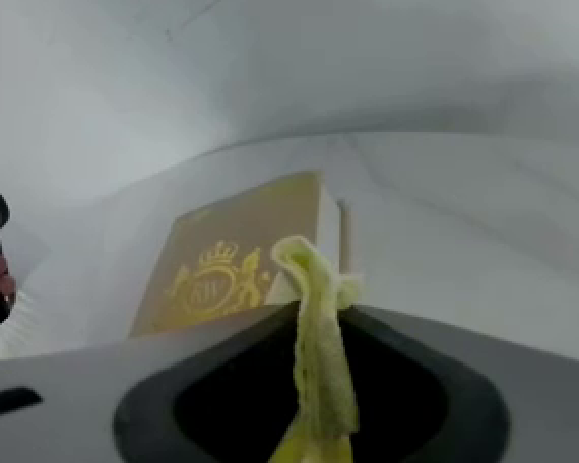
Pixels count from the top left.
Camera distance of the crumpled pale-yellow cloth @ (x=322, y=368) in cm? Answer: 10.2 centimetres
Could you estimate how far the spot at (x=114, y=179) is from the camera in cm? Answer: 55.9 centimetres
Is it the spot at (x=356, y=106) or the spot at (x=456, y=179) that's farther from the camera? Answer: the spot at (x=356, y=106)
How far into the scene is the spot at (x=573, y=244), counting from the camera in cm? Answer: 12.4 centimetres
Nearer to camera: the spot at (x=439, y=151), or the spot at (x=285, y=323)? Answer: the spot at (x=285, y=323)
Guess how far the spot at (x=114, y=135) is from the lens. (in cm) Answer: 45.6 centimetres
